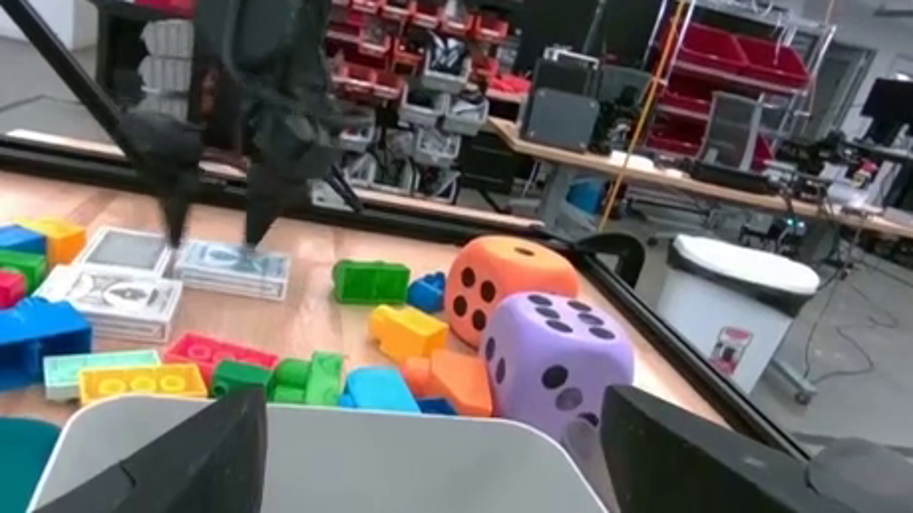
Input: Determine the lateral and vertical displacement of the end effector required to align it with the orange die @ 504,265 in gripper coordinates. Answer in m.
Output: 0.09 metres right and 0.09 metres down.
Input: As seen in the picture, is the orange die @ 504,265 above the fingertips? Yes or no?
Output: Yes.
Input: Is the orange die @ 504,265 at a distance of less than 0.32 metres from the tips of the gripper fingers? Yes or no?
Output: No.
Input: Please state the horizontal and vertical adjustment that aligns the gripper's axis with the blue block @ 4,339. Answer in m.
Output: 0.21 metres left and 0.09 metres down.
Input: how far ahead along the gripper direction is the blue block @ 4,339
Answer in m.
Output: 0.22 metres.
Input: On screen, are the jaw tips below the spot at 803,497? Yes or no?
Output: No.
